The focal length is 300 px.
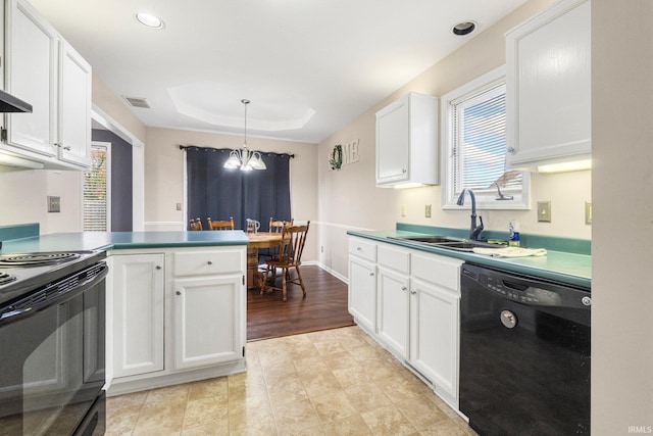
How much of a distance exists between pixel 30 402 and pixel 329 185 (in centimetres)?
456

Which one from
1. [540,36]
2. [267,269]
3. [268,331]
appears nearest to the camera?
[540,36]

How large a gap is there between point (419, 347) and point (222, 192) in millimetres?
4134

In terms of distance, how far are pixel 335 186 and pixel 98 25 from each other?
3.45 metres

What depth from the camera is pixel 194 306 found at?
187cm

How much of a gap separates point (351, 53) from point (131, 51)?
6.09 ft

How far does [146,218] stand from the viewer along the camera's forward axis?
4.65m

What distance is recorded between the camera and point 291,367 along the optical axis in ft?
6.95

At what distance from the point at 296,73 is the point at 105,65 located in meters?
1.73

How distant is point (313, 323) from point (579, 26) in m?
2.76

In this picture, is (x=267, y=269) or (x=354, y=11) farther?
(x=267, y=269)

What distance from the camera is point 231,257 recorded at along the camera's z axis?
1930mm

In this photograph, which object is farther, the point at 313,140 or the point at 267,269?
the point at 313,140

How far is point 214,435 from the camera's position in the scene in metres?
1.48

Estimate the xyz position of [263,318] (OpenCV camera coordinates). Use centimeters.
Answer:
(-64, 102, 302)

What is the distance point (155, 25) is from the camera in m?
2.14

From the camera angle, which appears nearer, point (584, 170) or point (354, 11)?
point (584, 170)

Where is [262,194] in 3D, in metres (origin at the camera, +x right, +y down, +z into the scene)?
(-1.14, -0.42, 5.29)

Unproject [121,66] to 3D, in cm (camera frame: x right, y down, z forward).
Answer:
(-189, -139, 274)

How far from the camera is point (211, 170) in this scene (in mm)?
4977

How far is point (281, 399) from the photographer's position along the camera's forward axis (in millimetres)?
1761

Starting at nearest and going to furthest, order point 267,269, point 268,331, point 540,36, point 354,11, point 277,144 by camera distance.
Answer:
1. point 540,36
2. point 354,11
3. point 268,331
4. point 267,269
5. point 277,144

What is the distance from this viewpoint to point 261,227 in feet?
17.4
